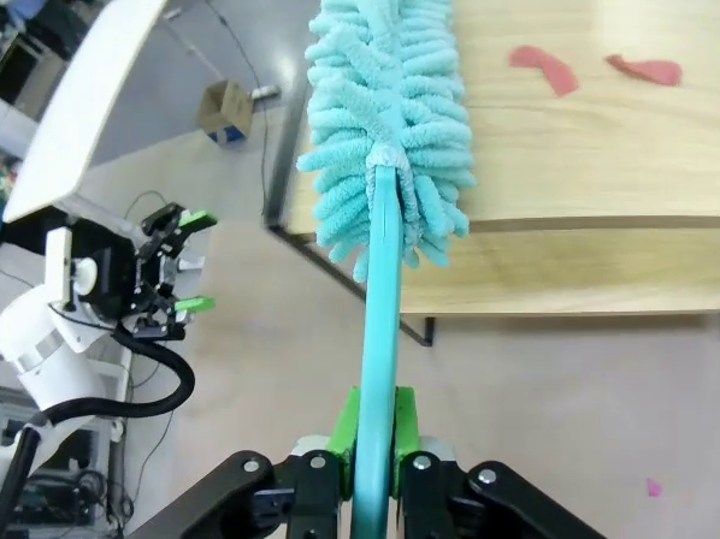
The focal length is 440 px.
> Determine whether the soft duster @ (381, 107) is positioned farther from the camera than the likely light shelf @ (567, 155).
No
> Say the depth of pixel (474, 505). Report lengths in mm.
90 millimeters
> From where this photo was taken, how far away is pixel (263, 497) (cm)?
9.2 centimeters
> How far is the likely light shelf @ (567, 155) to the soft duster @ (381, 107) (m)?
0.093 meters
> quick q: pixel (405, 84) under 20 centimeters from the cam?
Yes
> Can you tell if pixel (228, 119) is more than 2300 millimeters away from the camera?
No
